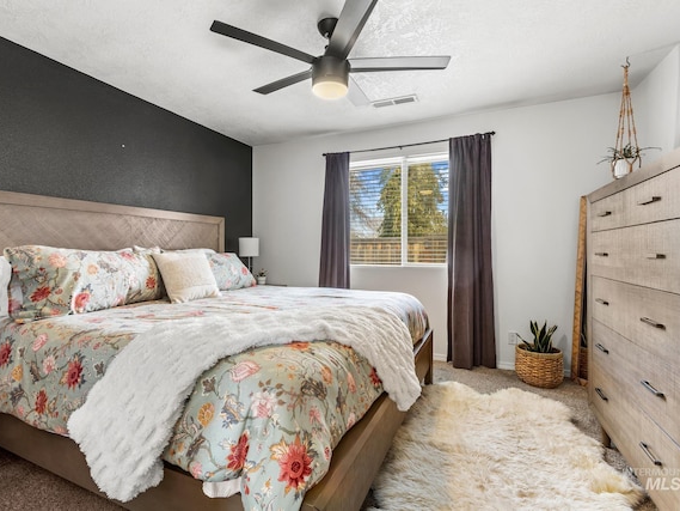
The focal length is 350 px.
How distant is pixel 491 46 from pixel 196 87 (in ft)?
7.35

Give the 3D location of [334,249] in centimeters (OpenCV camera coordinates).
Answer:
(-7, -7, 404)

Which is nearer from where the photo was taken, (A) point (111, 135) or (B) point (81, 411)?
(B) point (81, 411)

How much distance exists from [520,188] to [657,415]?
2.39 metres

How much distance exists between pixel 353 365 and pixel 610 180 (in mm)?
3014

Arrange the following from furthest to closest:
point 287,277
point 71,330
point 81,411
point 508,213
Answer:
point 287,277 > point 508,213 > point 71,330 > point 81,411

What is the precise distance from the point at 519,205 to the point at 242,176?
10.3 feet

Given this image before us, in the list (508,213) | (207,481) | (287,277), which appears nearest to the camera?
(207,481)

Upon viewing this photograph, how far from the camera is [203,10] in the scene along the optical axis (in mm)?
1960

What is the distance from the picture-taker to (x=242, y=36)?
5.94 ft

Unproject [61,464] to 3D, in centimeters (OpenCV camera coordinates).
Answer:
(-119, 89, 147)

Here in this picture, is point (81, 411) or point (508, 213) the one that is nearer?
point (81, 411)

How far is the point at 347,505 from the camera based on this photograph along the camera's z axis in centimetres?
115

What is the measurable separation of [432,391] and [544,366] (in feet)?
3.14

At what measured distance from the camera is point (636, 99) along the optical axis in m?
3.00

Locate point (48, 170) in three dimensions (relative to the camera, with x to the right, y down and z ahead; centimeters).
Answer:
(-204, -59, 240)

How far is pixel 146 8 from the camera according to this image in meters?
1.93

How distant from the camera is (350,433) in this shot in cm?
133

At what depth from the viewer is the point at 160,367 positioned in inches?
46.7

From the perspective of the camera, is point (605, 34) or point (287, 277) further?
point (287, 277)

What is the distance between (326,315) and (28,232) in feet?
6.83

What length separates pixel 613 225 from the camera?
1.90m

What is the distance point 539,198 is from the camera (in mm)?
3344
